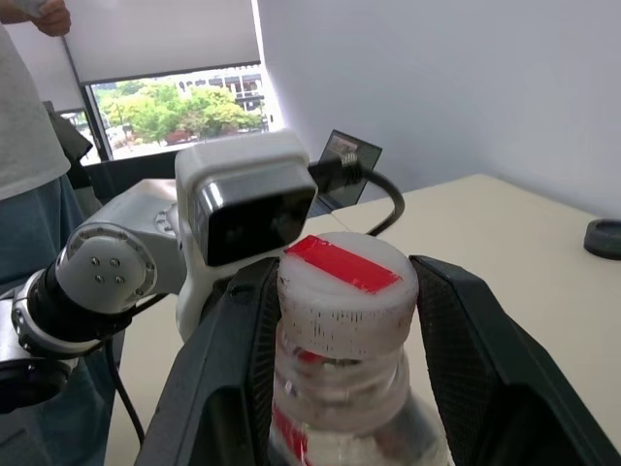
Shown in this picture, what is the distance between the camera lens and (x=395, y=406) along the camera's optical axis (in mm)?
107

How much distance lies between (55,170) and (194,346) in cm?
99.1

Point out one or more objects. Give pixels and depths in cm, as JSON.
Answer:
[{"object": "person", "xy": [30, 147], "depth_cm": 84.5}, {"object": "red-and-white cap", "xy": [342, 292], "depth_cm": 8.9}]

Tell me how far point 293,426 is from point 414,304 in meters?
0.052

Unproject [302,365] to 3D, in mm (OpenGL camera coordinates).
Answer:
(0, -34, -98)

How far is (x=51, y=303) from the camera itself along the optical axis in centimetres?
23.4

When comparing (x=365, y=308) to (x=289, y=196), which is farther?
(x=289, y=196)

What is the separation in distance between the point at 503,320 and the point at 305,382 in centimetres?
5.4

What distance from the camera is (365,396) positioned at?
0.101 meters

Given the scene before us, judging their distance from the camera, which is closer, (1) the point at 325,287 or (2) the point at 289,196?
(1) the point at 325,287

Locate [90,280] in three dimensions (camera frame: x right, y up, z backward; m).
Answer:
(-0.121, -0.026, -0.219)

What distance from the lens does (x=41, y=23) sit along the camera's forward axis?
0.856m

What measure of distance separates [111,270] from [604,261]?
605 mm

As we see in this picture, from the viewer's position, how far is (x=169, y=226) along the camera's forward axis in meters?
0.216

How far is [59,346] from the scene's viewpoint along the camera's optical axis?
0.246 metres

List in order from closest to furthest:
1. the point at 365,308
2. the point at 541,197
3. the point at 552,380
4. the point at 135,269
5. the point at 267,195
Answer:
1. the point at 552,380
2. the point at 365,308
3. the point at 267,195
4. the point at 135,269
5. the point at 541,197

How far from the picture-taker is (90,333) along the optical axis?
0.805 ft

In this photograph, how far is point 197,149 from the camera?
0.423ft
